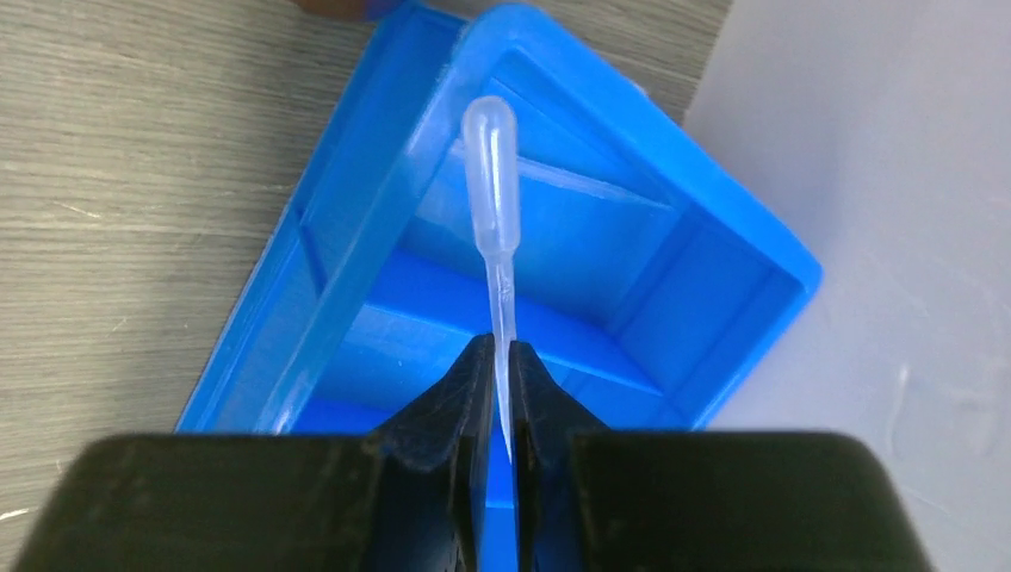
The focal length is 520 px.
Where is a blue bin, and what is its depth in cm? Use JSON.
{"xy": [668, 277], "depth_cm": 27.8}
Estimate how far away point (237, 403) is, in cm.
17.0
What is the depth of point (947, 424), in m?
0.199
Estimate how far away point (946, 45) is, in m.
0.195
